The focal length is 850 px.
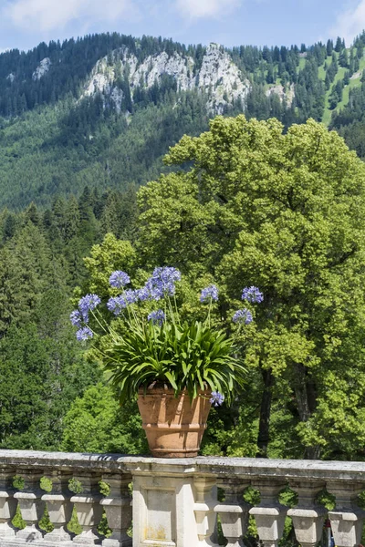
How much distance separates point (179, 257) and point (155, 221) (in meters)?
1.40

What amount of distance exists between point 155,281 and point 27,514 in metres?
2.15

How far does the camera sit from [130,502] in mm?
6148

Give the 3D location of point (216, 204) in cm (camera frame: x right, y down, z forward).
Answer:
(110, -222, 2733)

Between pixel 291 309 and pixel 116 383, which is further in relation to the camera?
pixel 291 309

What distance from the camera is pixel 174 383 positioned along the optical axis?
577 centimetres

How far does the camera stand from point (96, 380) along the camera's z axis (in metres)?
63.4

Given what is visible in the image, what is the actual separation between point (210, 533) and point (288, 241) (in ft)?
60.6

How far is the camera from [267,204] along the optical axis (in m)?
26.0

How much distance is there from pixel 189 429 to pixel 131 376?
0.55 metres

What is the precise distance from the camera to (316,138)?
2705 cm

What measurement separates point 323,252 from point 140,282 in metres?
5.58

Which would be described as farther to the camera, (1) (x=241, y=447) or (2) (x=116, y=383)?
(1) (x=241, y=447)

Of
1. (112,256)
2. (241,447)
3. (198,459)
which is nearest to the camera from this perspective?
(198,459)

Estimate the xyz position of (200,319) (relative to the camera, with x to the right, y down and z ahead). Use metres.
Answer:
(0.52, 1.35, 24.80)

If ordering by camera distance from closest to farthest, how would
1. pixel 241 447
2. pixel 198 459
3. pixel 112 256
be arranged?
pixel 198 459, pixel 241 447, pixel 112 256

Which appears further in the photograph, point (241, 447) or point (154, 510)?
point (241, 447)

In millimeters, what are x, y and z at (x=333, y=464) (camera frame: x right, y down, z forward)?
(939, 1188, 5281)

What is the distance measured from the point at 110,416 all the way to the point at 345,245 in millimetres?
24457

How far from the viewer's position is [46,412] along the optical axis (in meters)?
59.2

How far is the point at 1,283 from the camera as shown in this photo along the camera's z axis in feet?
254

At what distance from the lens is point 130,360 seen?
5977 millimetres

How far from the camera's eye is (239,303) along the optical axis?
2355cm
